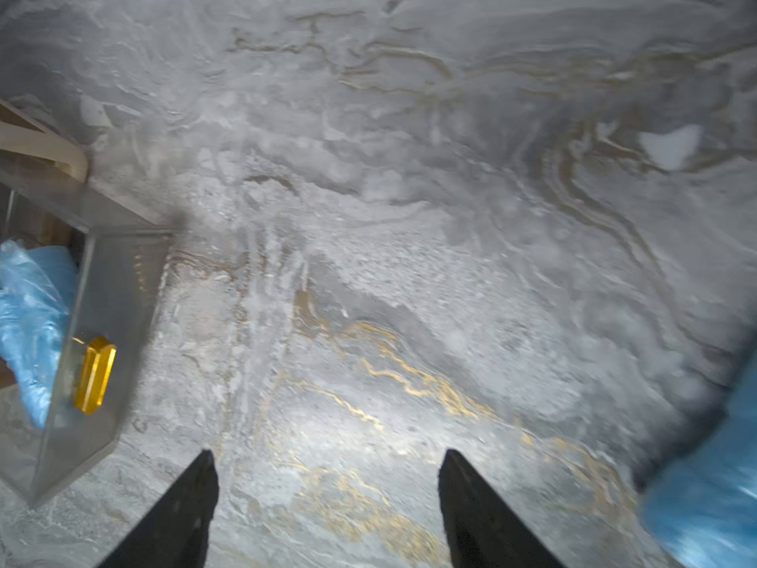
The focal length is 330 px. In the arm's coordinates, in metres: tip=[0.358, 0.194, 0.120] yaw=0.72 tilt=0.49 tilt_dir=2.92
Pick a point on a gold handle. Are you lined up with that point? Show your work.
Gold handle: pixel (99, 355)
Going straight down, the gripper lands at: (388, 359)
Offset right in the image ≈ -0.171 m
Offset up in the image ≈ 0.000 m
Image right, in the arm's axes = (cos(yaw), sin(yaw)) = (cos(0.72), sin(0.72)) = (0.752, 0.659)
Image up, in the arm's axes = (-sin(yaw), cos(yaw)) = (-0.659, 0.752)
Move = offset right × image right + offset up × image up = -0.171 × (0.752, 0.659) + 0.000 × (-0.659, 0.752) = (-0.129, -0.113) m
Target = tip + move = (0.358, 0.194) + (-0.129, -0.113) = (0.229, 0.081) m
Length of the move = √((-0.129)² + (-0.113)²) = 0.171 m
Lined up (within 0.02 m)? 0.171 ≥ 0.02, so no
